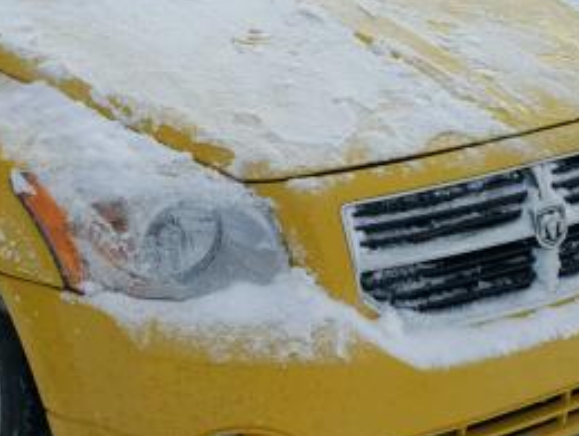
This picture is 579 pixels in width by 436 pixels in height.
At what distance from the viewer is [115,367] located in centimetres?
259

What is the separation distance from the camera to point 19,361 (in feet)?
9.14

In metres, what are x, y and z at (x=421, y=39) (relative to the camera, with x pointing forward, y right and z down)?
(3.21, 0.30, -0.41)

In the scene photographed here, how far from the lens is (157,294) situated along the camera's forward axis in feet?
8.52

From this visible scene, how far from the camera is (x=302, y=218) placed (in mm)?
2629

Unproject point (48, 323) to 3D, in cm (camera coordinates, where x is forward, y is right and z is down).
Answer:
(265, -46, 20)

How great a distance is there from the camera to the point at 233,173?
8.69ft

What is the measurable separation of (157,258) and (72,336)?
221 mm

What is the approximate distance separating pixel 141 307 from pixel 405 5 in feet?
4.04

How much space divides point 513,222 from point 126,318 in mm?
814

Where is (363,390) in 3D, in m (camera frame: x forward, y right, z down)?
(2.60, 0.13, 0.32)

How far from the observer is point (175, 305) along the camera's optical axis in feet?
8.48

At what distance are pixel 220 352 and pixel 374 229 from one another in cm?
39

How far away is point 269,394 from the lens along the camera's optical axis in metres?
2.57

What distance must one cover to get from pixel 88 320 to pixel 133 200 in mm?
243

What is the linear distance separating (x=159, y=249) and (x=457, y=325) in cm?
60

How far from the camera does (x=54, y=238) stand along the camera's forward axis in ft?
8.66

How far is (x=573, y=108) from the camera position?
9.96ft
